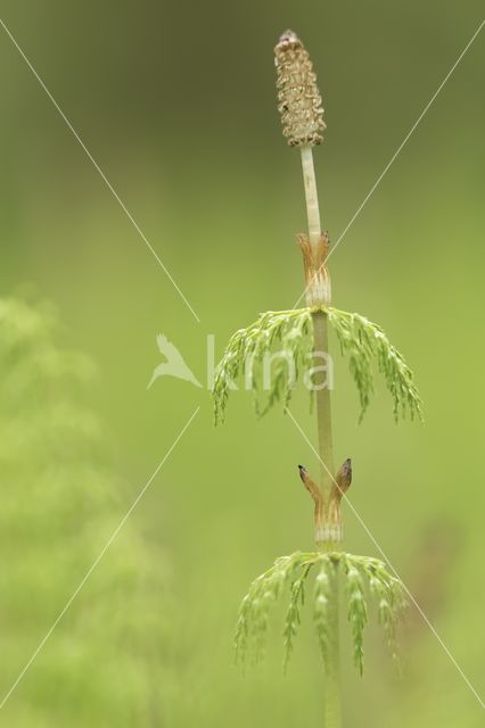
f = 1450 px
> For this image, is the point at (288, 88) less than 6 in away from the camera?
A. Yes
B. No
B.
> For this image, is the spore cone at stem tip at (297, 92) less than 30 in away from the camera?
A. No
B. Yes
B.
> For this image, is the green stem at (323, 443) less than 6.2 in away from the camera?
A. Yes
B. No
B.
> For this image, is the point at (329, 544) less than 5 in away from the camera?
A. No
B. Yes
A.
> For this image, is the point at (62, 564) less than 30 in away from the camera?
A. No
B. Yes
B.
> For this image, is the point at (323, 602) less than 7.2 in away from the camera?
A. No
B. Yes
A.
